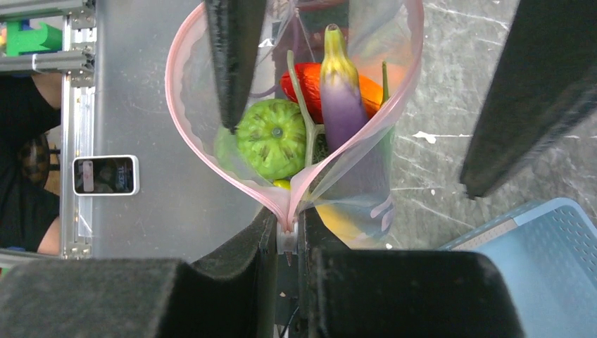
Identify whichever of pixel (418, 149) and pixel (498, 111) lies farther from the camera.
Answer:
Comparing pixel (418, 149) with pixel (498, 111), the object at greater depth is pixel (418, 149).
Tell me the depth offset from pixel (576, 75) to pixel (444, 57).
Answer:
Behind pixel (576, 75), at a greater camera distance, sits pixel (444, 57), by 0.377 metres.
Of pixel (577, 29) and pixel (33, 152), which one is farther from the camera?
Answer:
Seen from the camera, of pixel (33, 152) and pixel (577, 29) the further one is pixel (33, 152).
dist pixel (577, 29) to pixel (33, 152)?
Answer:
The actual distance between pixel (577, 29) and pixel (33, 152) is close to 1.120 metres.
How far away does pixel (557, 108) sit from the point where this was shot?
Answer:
The camera depth at pixel (557, 108) is 0.078 metres.
